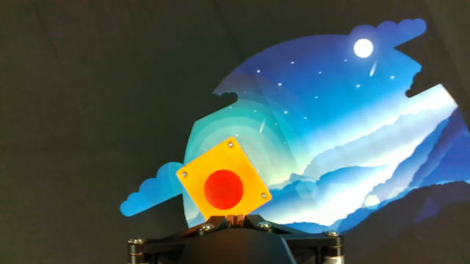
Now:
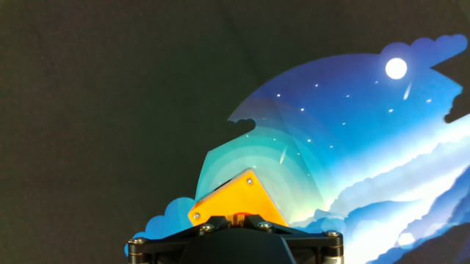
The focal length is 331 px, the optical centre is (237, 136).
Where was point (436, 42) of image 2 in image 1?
[399, 25]
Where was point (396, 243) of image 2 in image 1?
[363, 204]
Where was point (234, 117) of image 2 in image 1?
[219, 91]
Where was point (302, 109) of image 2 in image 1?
[279, 84]
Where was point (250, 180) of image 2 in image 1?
[231, 143]
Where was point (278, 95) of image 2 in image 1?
[258, 71]
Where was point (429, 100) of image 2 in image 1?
[392, 77]
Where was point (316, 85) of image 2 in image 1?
[292, 62]
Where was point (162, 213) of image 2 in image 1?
[154, 176]
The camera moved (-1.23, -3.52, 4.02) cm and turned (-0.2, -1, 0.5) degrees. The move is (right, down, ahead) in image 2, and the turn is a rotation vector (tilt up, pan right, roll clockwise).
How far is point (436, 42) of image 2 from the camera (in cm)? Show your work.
Same point in image 1: (399, 25)
Lens distortion: small
With the camera's turn undone = (399, 25) rotated by (0.2, 1, -0.5) degrees = (405, 21)
Parallax in x = 405 − 436 = -31 px
Pixels from centre = 405 − 237 = 168 px
Depth = (focal length × move right − pixels from centre × move ahead) ÷ parallax = (331 × (-1.23) − 168 × 4.02) ÷ (-31) = (-407.13 − 675.36) ÷ (-31) = -1082.49 ÷ (-31) = 34.9 cm
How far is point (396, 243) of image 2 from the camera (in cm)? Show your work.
Same point in image 1: (363, 204)
Lens distortion: small
With the camera's turn undone = (363, 204) rotated by (0.2, 1, -0.5) degrees = (370, 202)
Parallax in y = 202 − 243 = -41 px
Pixels from centre = 202 − 136 = 66 px
Depth = (focal length × move down − pixels from centre × move ahead) ÷ parallax = (331 × (-3.52) − 66 × 4.02) ÷ (-41) = (-1165.12 − 265.32) ÷ (-41) = -1430.44 ÷ (-41) = 34.9 cm
